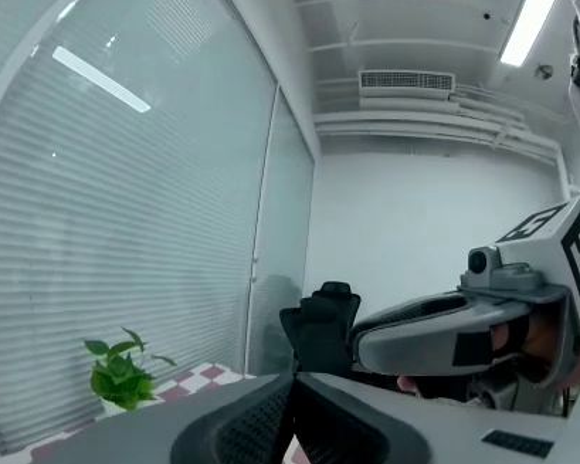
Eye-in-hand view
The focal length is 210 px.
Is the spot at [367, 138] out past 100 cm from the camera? Yes
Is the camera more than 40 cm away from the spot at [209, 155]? Yes
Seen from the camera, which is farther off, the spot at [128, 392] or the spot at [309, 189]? The spot at [309, 189]
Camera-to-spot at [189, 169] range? Roughly 71.3 cm
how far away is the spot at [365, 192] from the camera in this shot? Roughly 228.2 cm
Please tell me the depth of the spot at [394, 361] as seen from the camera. Roughly 9.2 cm
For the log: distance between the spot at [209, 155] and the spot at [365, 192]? Roughly 186.5 cm
